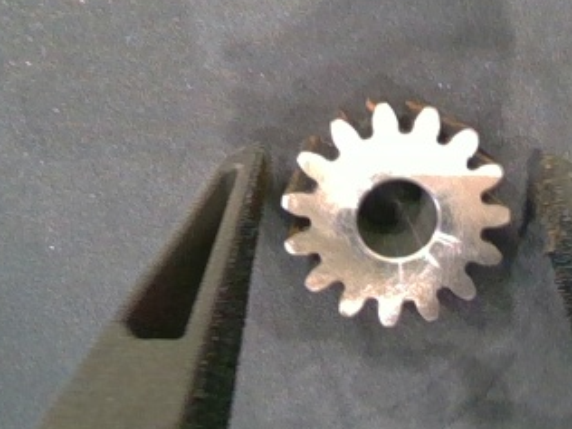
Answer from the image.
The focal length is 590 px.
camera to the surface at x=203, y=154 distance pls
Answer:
Approximately 130 mm.
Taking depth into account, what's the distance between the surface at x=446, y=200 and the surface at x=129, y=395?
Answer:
Approximately 68 mm.
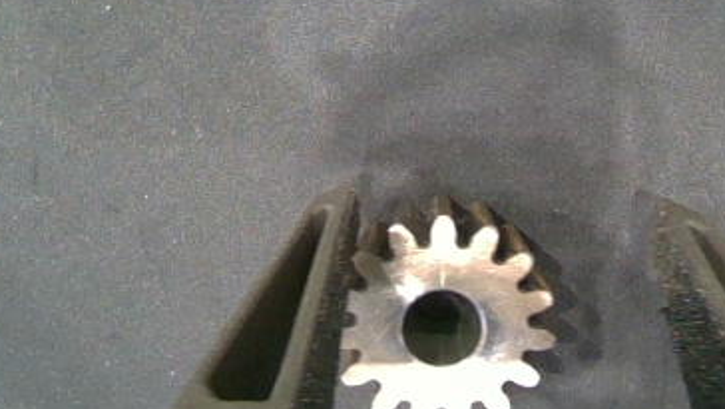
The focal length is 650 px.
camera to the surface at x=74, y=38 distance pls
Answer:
Approximately 134 mm.
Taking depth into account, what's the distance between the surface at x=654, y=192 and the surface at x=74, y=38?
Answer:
Approximately 120 mm.
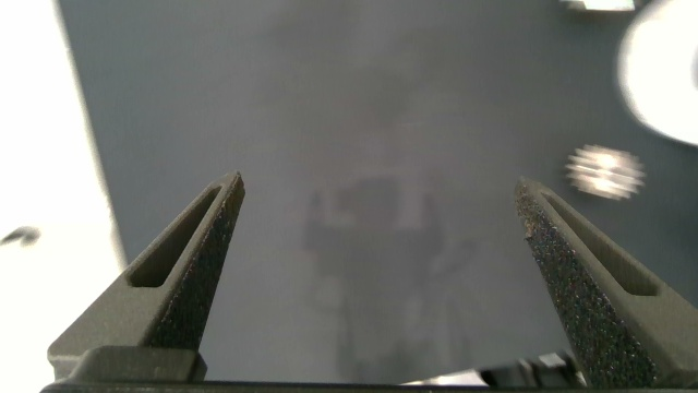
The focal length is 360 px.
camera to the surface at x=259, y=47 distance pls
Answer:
Approximately 338 mm.
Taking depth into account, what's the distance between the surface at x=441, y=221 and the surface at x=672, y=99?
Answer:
Approximately 229 mm.
